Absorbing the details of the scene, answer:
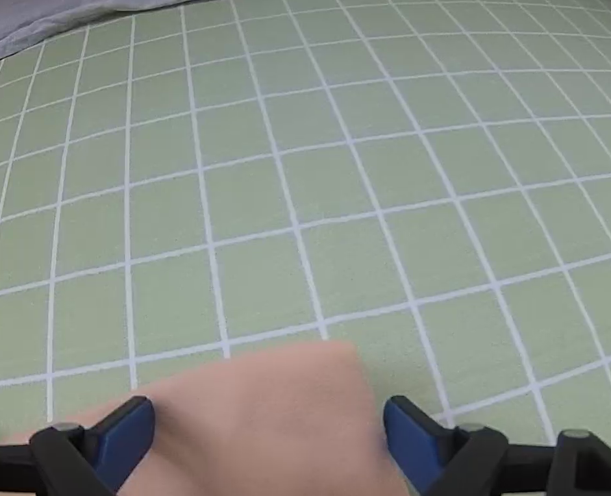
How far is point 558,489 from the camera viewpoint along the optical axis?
6.4 cm

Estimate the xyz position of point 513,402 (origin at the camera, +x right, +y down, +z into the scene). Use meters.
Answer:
(0.079, 0.056, 0.163)

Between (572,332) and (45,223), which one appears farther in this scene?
(45,223)

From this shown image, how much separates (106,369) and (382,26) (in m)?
0.266

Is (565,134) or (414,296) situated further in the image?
(565,134)

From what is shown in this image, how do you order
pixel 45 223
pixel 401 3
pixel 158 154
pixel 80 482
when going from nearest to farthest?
pixel 80 482
pixel 45 223
pixel 158 154
pixel 401 3

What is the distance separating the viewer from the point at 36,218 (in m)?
0.215

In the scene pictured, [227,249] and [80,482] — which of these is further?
[227,249]

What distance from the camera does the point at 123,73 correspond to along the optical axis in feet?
0.915

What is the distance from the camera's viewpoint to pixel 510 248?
0.655 feet

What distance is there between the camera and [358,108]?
0.820 feet

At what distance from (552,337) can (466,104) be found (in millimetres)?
138

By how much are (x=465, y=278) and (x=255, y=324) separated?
0.286 ft

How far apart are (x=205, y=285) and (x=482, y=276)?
0.114 m

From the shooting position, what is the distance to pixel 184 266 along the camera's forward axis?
19.7 cm

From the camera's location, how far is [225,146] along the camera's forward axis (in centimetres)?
23.6

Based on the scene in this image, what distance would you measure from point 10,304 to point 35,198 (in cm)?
6.2

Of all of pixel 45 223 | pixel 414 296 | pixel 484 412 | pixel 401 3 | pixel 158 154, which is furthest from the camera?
pixel 401 3

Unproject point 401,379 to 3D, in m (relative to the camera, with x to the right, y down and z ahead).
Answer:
(0.035, 0.047, 0.169)

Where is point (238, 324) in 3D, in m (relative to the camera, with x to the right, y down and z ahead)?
(-0.026, 0.029, 0.183)

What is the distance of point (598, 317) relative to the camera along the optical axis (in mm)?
180

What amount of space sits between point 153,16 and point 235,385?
294mm

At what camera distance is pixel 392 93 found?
0.842ft
